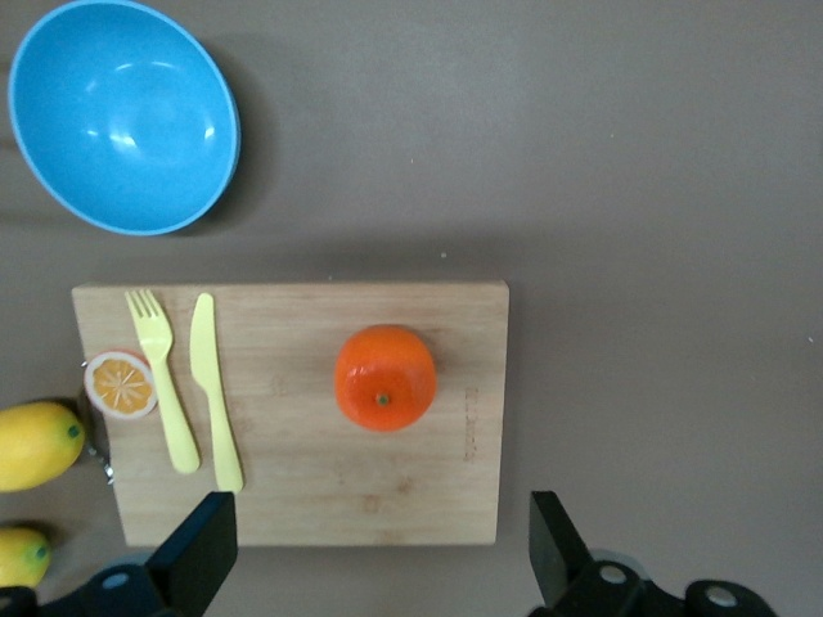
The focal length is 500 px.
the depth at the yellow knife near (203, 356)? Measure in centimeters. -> 38.6
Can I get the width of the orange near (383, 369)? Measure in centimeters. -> 7.1
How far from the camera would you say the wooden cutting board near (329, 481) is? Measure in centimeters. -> 42.4
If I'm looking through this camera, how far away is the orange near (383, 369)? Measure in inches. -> 13.3
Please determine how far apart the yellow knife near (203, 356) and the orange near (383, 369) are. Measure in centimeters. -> 15.1
